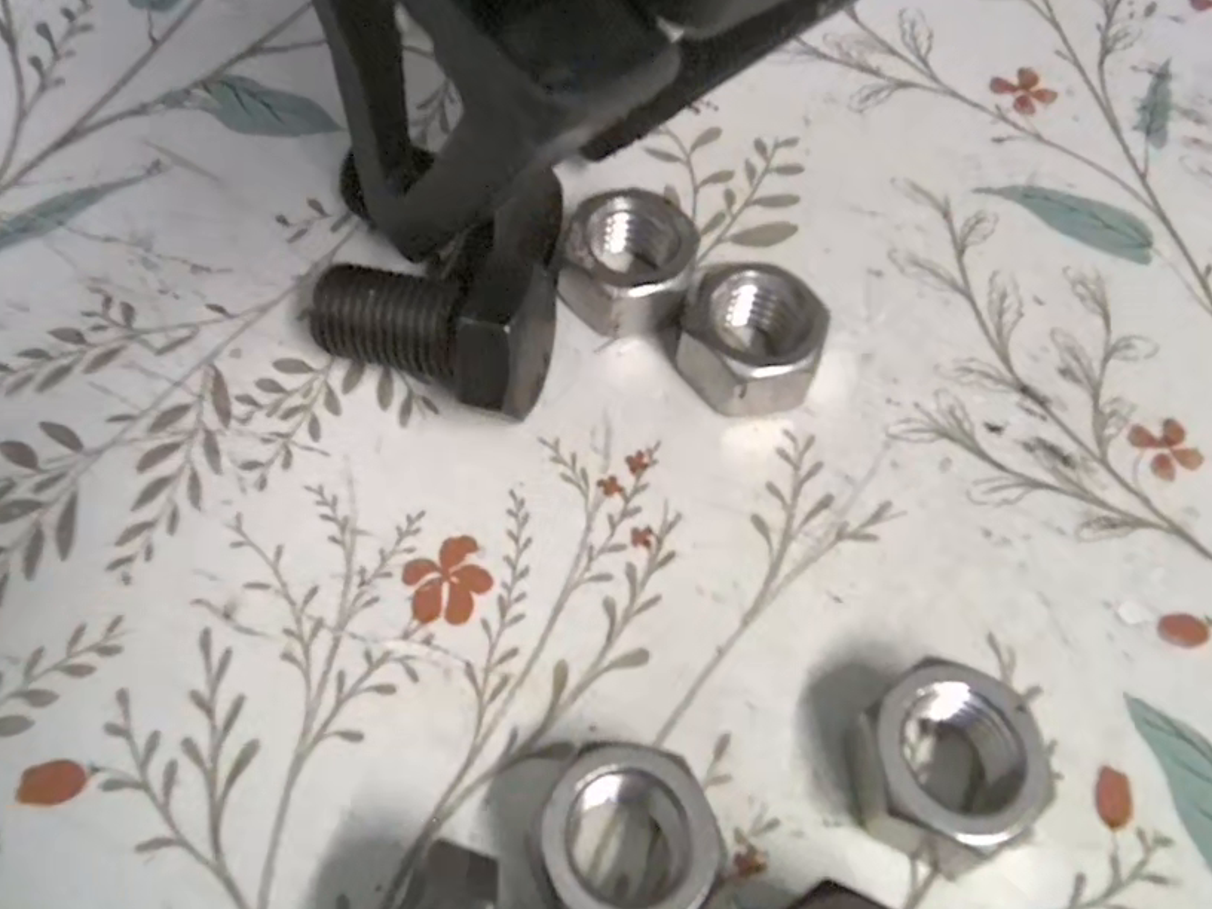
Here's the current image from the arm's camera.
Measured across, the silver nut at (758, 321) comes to 2.4 cm.
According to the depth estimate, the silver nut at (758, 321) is 18.4 cm from the camera.
